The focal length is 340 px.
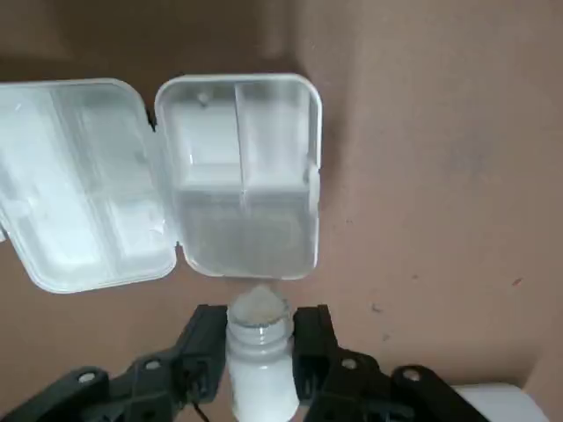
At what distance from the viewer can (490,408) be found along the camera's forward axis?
0.920 feet

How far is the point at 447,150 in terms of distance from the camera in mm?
188

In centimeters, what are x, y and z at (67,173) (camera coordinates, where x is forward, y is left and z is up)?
(16.2, 10.4, 2.0)

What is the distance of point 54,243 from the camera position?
177 mm

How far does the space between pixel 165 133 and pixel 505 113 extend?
174 millimetres

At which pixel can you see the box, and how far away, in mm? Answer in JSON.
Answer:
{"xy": [239, 175], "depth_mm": 168}

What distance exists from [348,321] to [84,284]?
6.97 inches

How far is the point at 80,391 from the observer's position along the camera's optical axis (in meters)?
0.09

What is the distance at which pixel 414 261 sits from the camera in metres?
0.23

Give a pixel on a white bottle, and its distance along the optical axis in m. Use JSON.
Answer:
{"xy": [257, 360], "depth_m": 0.120}

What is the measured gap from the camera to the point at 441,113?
0.18 metres

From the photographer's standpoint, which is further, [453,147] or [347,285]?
[347,285]

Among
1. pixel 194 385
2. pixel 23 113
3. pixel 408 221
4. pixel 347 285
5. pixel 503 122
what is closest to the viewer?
pixel 194 385

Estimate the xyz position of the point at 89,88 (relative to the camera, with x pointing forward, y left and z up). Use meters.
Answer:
(0.142, 0.082, 0.053)

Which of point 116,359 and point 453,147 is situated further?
point 116,359

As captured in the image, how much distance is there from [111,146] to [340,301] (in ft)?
0.57

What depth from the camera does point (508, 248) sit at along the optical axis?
22.7cm

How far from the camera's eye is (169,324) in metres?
0.24

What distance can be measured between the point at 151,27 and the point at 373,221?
6.07 inches
